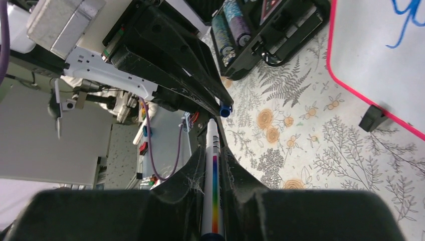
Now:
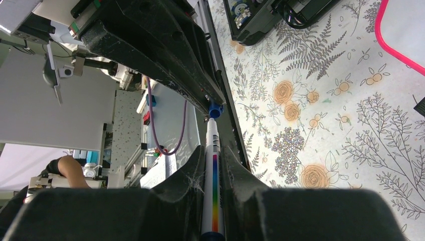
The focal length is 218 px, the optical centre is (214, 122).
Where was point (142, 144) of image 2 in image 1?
[137, 174]
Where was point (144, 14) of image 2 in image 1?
moved
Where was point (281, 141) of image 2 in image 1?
[265, 161]
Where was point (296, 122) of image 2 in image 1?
[277, 143]
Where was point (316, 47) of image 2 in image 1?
[289, 81]
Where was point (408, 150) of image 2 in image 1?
[361, 160]
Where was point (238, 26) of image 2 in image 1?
[226, 65]
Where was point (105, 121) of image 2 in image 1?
[99, 154]
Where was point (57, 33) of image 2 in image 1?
[71, 69]
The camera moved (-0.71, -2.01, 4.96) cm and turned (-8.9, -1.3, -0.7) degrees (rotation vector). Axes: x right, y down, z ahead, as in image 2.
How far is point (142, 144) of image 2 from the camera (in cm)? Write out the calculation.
Same point in image 1: (137, 174)
Lens distortion: small
Without the rotation = (137, 174) rotated by (8.9, 1.3, 0.7) degrees = (144, 138)
Parallax in y = 138 - 144 = -6 px, too small to triangulate
Depth by eye ~ 87.8 cm
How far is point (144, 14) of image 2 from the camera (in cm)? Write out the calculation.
Same point in image 1: it moved, so can't triangulate
Depth by eye ~ 13.8 cm
